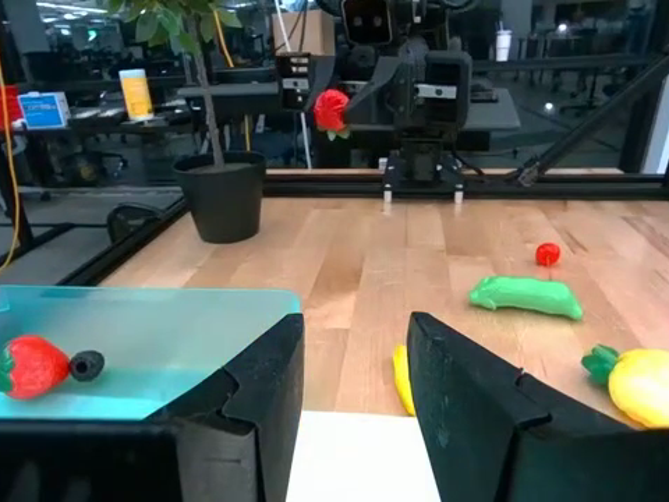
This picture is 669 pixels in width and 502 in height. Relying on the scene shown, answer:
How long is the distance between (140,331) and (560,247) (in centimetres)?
47.3

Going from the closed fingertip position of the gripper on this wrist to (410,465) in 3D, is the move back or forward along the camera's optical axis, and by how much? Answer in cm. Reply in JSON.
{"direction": "forward", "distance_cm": 15.4}

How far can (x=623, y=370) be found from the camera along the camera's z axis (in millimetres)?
296

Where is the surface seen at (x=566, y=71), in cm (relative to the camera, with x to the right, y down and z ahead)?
(185.1, -143.1, 366.5)

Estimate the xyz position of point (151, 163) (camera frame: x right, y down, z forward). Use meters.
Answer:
(-1.487, -0.705, 3.600)

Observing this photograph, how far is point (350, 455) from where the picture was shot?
10.66 inches

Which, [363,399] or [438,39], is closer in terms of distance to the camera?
[363,399]

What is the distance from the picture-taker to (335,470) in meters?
0.261

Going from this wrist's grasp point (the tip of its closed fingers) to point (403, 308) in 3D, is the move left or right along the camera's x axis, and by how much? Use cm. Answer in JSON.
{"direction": "right", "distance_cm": 5.9}

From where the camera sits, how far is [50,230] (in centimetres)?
303.4

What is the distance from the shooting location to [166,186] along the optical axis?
364.7 cm

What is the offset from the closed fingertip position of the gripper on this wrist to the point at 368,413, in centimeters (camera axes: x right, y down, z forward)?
(1.7, 9.2, 20.0)

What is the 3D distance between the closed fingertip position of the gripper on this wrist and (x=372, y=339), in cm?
28.6

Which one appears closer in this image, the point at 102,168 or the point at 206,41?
the point at 206,41

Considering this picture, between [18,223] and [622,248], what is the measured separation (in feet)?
9.390

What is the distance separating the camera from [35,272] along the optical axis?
8.185 feet

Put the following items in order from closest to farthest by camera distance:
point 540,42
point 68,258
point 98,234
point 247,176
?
point 247,176
point 68,258
point 98,234
point 540,42

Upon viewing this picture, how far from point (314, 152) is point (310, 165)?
3.2 centimetres

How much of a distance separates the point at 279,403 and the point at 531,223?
61.0cm

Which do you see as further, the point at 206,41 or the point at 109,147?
the point at 109,147

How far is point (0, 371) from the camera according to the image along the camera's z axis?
0.996ft

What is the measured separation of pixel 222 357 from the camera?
34.7cm

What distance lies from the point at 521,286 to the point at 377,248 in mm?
194

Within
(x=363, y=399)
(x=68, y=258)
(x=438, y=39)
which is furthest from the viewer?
(x=68, y=258)

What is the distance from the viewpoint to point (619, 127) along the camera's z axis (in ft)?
11.376

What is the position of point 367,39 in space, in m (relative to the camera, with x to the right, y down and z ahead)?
(0.029, -0.193, 0.414)
